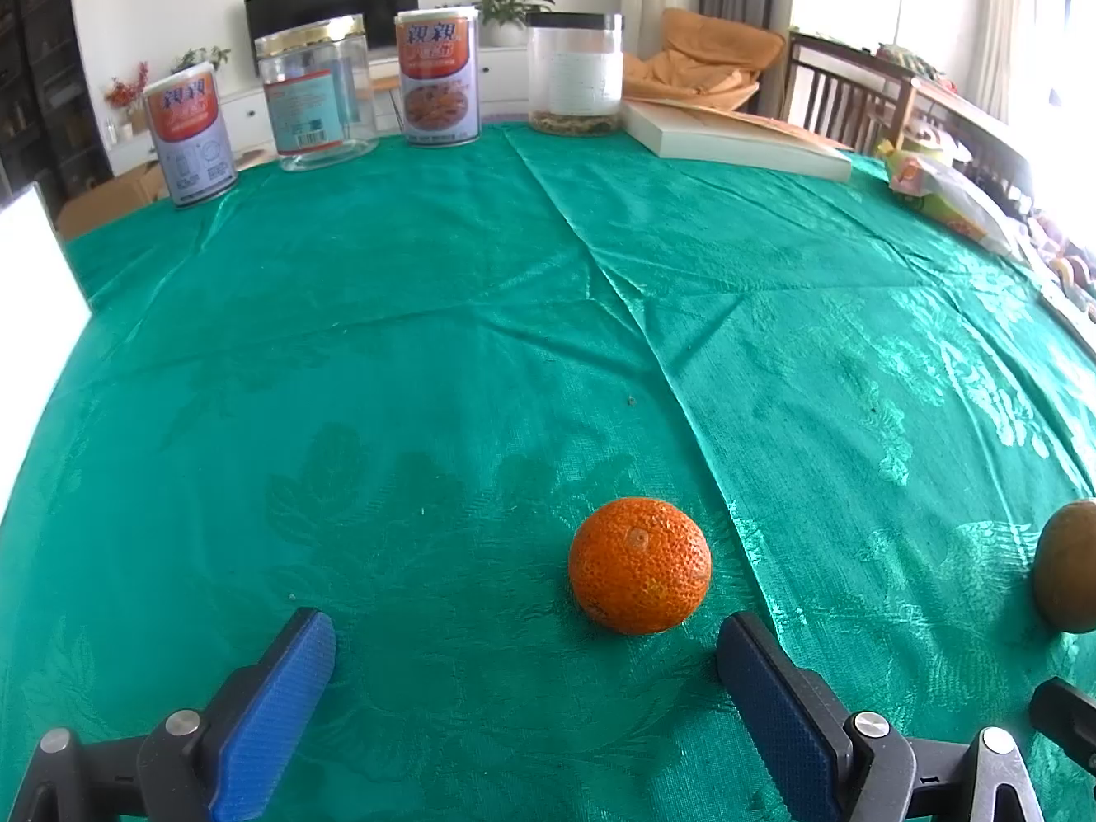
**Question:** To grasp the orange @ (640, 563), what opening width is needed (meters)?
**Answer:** 0.031 meters

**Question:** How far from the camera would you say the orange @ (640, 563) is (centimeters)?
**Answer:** 10.1 centimeters

